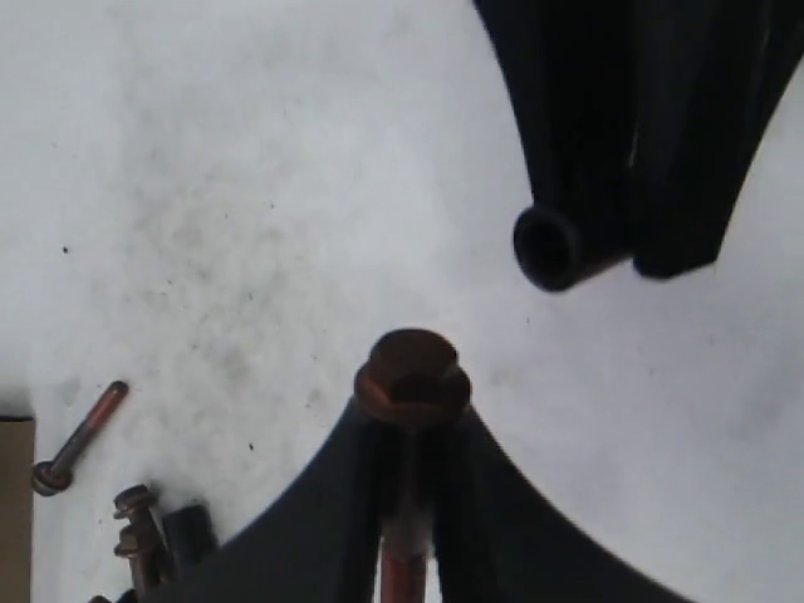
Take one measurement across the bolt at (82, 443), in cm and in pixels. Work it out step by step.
True size ≈ 6.6 cm
Edge pixels: (37, 491), (125, 398)
Apparent size = √((125 − 37)² + (491 − 398)²) = 128 px
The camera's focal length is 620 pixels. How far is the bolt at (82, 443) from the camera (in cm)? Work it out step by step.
Depth = focal length × true size / apparent size = 620 × 6.6 / 128 = 32.0 cm
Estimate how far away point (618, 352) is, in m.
0.214
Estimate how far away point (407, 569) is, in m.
0.122
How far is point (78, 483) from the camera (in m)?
0.334
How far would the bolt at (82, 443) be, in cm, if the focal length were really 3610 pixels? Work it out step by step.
Depth = focal length × true size / apparent size = 3610 × 6.6 / 128 = 186.1 cm
